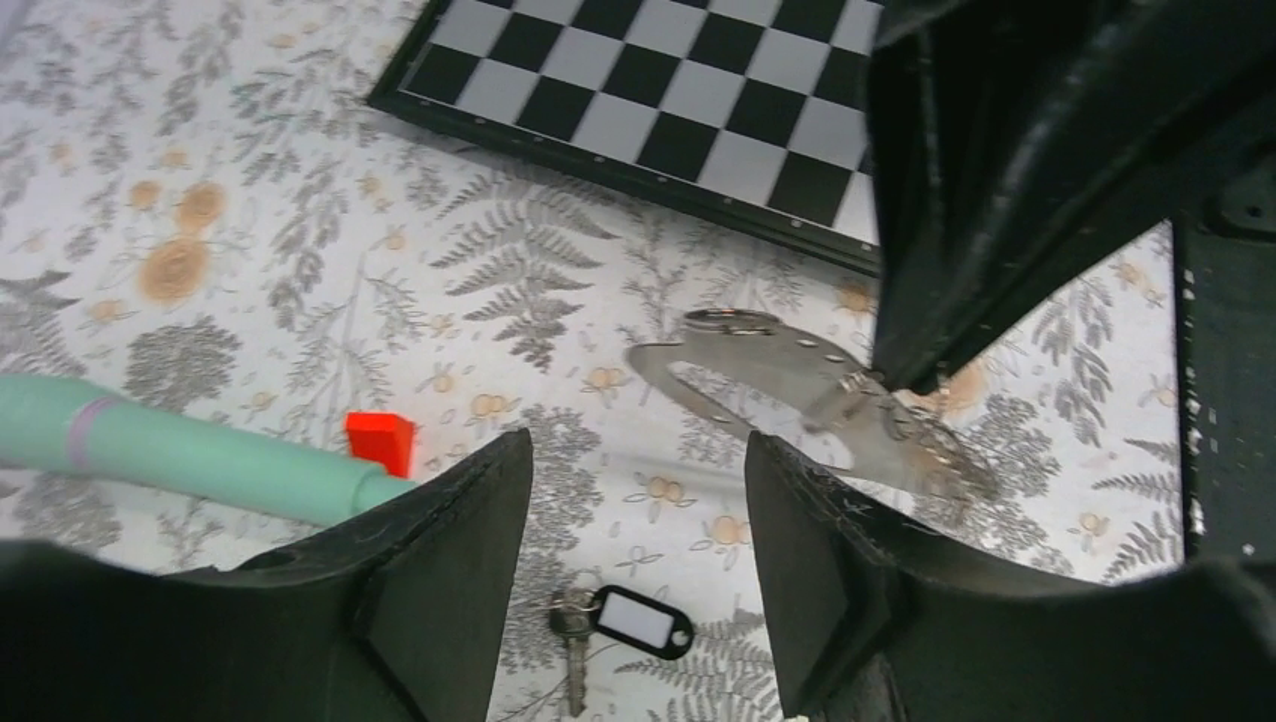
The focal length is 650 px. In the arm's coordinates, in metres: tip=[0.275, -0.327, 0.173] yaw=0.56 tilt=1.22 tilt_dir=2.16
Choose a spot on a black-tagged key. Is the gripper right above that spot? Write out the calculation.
Black-tagged key: at (638, 620)
Where the gripper would land: (662, 526)
Error right in the image ≈ -0.011 m
Error up in the image ≈ -0.040 m
Image right, in the arm's axes = (cos(yaw), sin(yaw)) = (cos(0.56), sin(0.56)) = (0.847, 0.531)
Image up, in the arm's axes = (-sin(yaw), cos(yaw)) = (-0.531, 0.847)
Move = error right * image right + error up * image up = -0.011 * (0.847, 0.531) + (-0.040) * (-0.531, 0.847) = (0.012, -0.040) m
New position = tip + move = (0.275, -0.327) + (0.012, -0.040) = (0.287, -0.367) m
Length of the move = sqrt(0.012^2 + (-0.040)^2) = 0.042 m
Lined up (within 0.02 m)? 0.042 >= 0.02, so no
